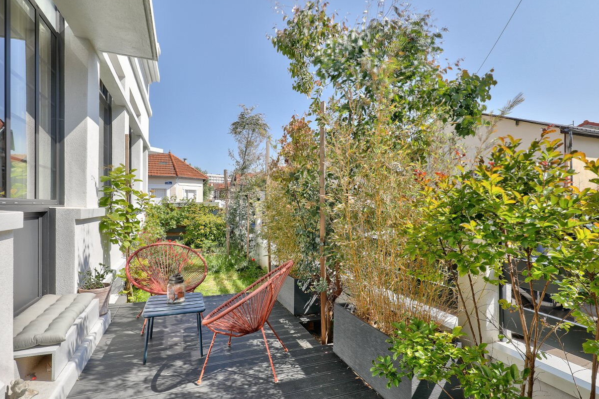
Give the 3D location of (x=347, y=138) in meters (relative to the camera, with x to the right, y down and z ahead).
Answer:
(0.40, -0.50, 2.69)

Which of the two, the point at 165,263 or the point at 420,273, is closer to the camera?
the point at 420,273

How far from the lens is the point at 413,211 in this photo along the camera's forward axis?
228 cm

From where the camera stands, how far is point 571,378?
5.23 feet

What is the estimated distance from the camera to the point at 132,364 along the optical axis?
2.59 m

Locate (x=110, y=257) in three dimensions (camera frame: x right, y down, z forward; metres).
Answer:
(-2.70, 0.83, 4.55)

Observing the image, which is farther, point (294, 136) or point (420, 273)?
point (294, 136)

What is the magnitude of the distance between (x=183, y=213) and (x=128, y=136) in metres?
3.92

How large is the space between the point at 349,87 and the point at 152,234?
12.5ft

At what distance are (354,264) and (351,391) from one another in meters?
0.91

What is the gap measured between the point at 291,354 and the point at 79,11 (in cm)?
355

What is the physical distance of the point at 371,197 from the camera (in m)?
2.43

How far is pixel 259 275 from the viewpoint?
19.2ft

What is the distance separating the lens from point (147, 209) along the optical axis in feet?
15.5

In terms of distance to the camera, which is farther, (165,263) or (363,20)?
(165,263)

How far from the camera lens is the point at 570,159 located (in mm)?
1257

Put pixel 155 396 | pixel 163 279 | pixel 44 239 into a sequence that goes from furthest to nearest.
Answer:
pixel 163 279, pixel 44 239, pixel 155 396

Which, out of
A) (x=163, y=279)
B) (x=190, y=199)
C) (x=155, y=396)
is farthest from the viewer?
(x=190, y=199)

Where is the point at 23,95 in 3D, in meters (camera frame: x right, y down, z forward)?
(-2.16, -0.81, 2.52)

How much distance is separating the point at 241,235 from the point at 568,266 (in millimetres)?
6657

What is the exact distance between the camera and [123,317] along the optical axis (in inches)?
144

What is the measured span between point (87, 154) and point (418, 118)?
10.7 ft

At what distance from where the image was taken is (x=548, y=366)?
1.71m
